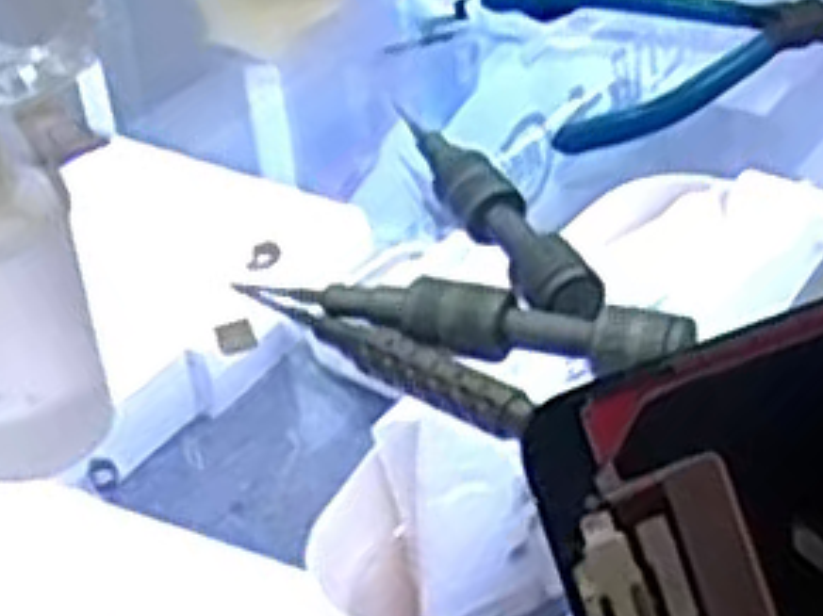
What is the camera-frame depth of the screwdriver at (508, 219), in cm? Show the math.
Opposite edges: (400, 111), (596, 318)
Actual span across the view ~ 7.2 cm
Span in the image = sqrt((596 - 400)**2 + (318 - 111)**2) = 285 px
Focal length ~ 1560 px
Distance from the camera = focal length * actual span / span in the image = 1560 * 7.2 / 285 = 39.4 cm
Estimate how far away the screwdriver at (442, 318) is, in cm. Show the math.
Opposite edges: (238, 285), (671, 350)
Actual span across the view ~ 10.0 cm
Span in the image = sqrt((671 - 238)**2 + (350 - 285)**2) = 438 px
Distance from the camera = focal length * actual span / span in the image = 1560 * 10.0 / 438 = 35.6 cm
